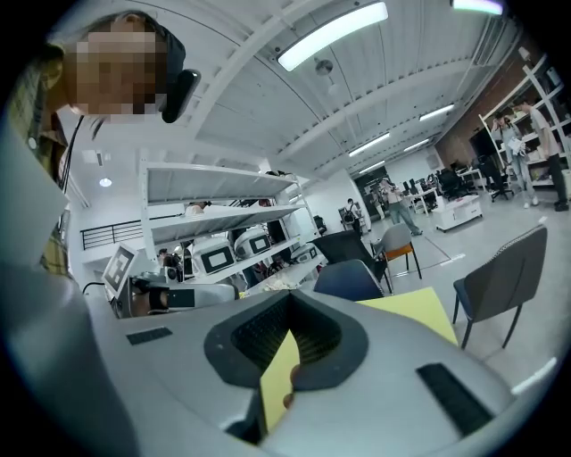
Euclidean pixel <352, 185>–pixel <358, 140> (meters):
1.74
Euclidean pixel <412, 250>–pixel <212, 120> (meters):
3.11
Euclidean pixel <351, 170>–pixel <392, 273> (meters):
4.74
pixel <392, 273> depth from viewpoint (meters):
1.67
